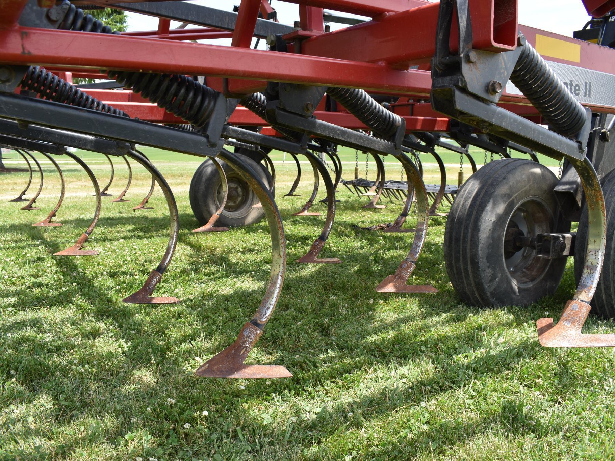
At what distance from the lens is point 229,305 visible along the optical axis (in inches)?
119

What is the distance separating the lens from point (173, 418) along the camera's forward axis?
183cm

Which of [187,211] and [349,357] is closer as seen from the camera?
[349,357]

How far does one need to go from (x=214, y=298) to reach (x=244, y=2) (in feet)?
5.79

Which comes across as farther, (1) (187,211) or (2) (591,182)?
(1) (187,211)

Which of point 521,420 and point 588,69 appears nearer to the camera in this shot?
point 521,420

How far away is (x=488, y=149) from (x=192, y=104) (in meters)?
4.32

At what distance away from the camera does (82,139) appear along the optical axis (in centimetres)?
307

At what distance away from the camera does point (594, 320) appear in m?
2.57

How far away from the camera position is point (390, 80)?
6.91ft

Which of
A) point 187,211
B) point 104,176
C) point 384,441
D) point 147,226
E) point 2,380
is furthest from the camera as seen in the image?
point 104,176

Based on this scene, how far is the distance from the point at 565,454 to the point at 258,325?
1137mm

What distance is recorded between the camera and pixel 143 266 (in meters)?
3.95

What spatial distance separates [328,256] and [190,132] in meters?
2.52

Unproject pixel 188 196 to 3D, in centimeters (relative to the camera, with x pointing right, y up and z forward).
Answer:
(-211, 60, 938)

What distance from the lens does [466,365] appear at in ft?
7.13

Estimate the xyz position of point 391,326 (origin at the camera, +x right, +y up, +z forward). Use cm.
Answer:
(43, -49, 267)

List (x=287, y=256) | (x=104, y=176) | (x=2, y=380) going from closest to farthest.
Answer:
(x=2, y=380) < (x=287, y=256) < (x=104, y=176)

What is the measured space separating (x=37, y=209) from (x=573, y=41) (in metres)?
6.95

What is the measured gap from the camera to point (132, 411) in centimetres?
187

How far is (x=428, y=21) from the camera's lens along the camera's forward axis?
6.20 feet

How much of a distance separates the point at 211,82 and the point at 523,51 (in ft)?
4.68

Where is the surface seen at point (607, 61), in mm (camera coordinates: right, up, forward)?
(1443, 814, 2540)
